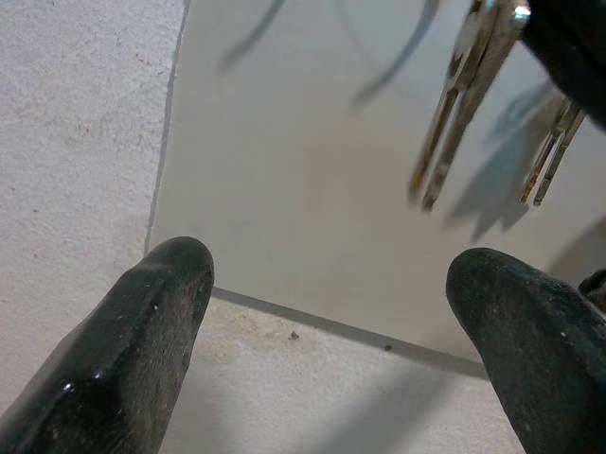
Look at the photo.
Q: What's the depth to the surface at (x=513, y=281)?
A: ~7.7 cm.
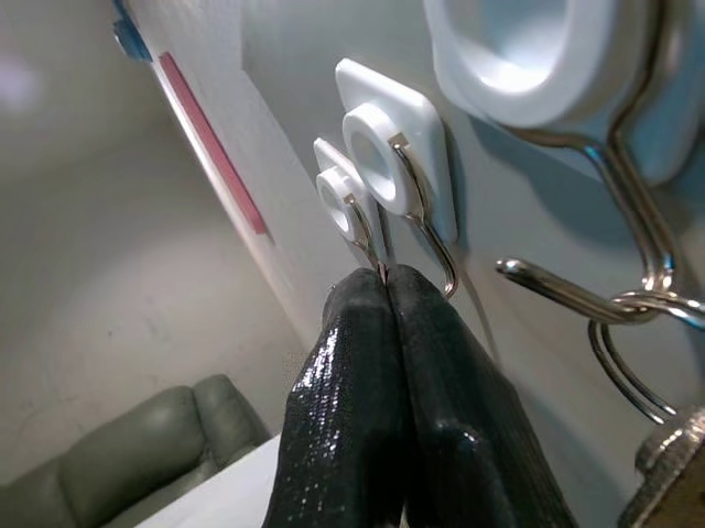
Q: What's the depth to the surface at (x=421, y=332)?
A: ~6.9 cm.
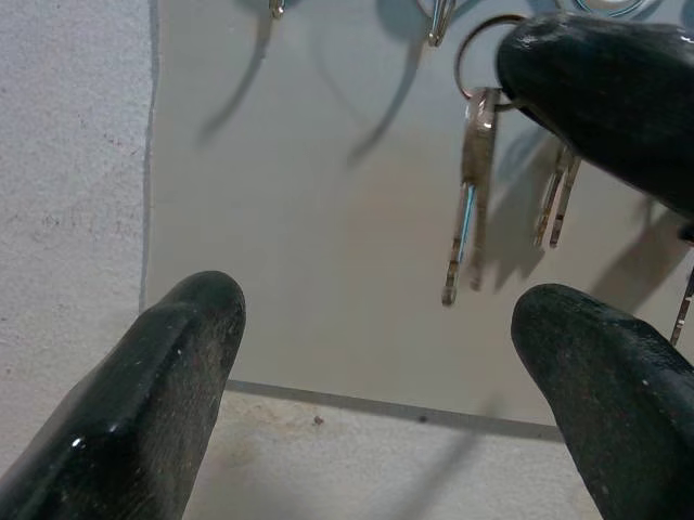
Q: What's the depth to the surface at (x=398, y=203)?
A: ~19.7 cm.
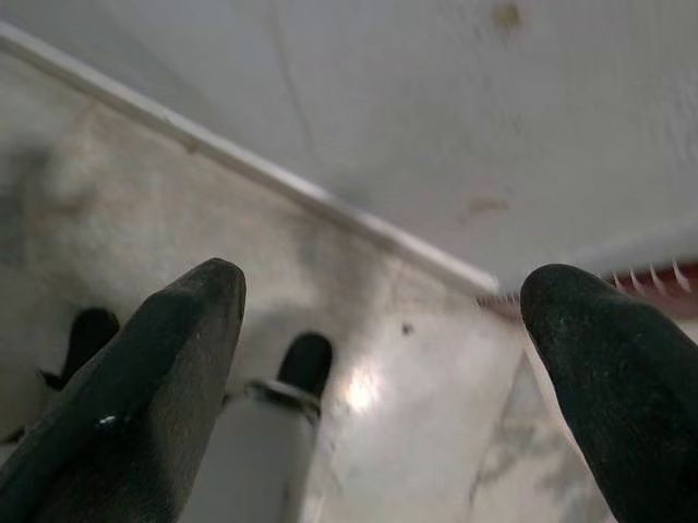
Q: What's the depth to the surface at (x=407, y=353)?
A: ~65.0 cm.
